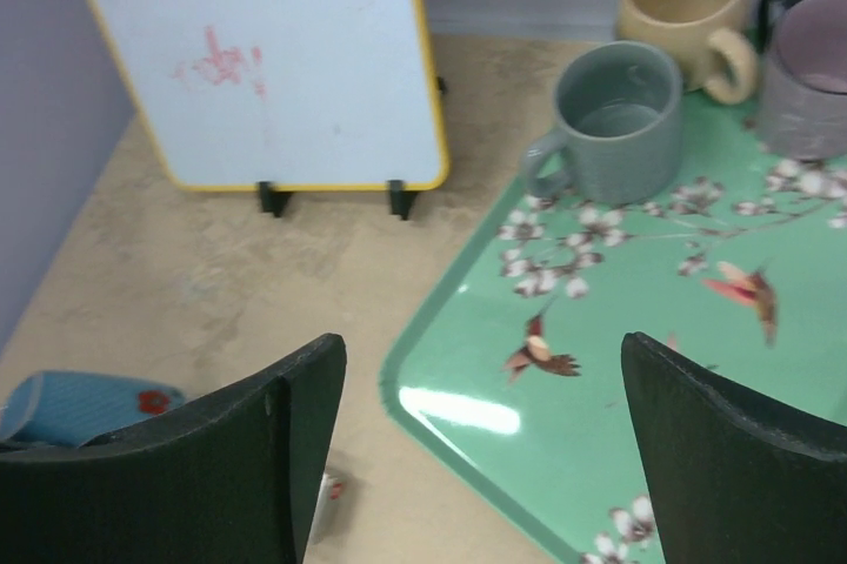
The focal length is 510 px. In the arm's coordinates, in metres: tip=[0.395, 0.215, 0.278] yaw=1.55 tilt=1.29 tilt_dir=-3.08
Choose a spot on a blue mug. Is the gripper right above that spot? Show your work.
Blue mug: pixel (65, 408)
Going straight down, the gripper lands at: (585, 434)
Gap right in the image ≈ -0.360 m
Gap up in the image ≈ 0.016 m
Image right, in the arm's axes = (cos(yaw), sin(yaw)) = (cos(1.55), sin(1.55)) = (0.021, 1.000)
Image up, in the arm's axes = (-sin(yaw), cos(yaw)) = (-1.000, 0.021)
Move = gap right × image right + gap up × image up = -0.360 × (0.021, 1.000) + 0.016 × (-1.000, 0.021) = (-0.024, -0.360) m
Target = tip + move = (0.395, 0.215) + (-0.024, -0.360) = (0.371, -0.145) m
Distance to move = √((-0.024)² + (-0.360)²) = 0.361 m
Lined up (within 0.02 m)? 0.361 ≥ 0.02, so no
